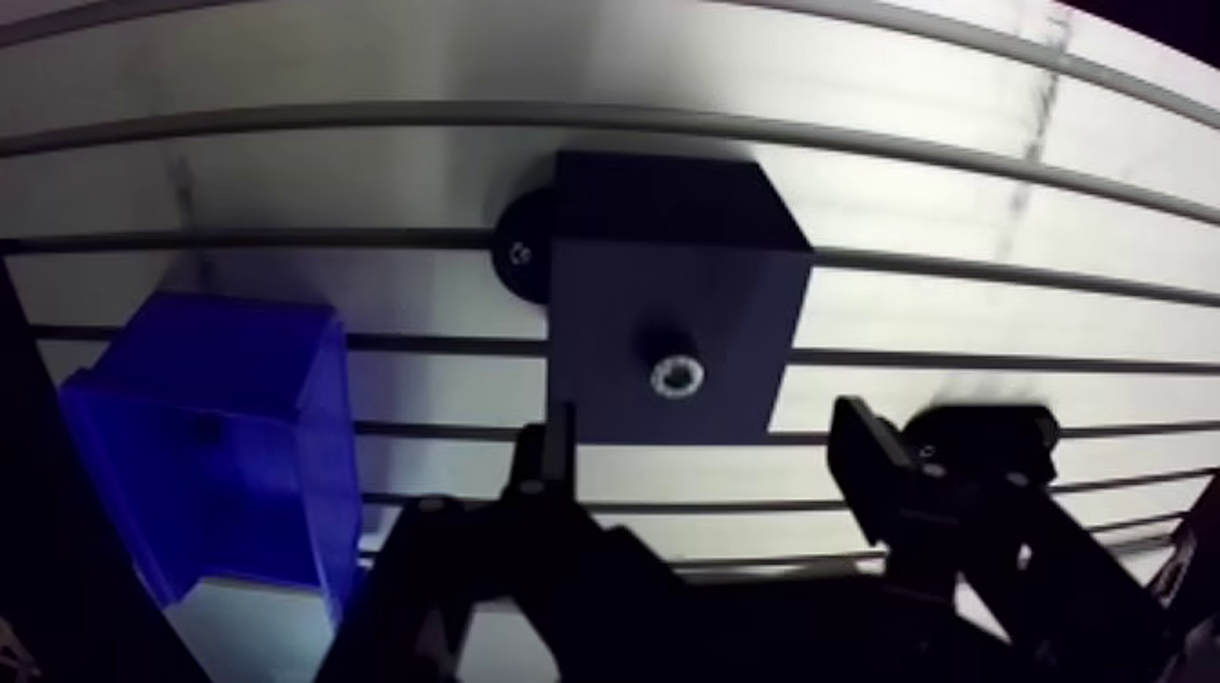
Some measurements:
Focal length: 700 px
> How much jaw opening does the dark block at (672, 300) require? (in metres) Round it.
0.07
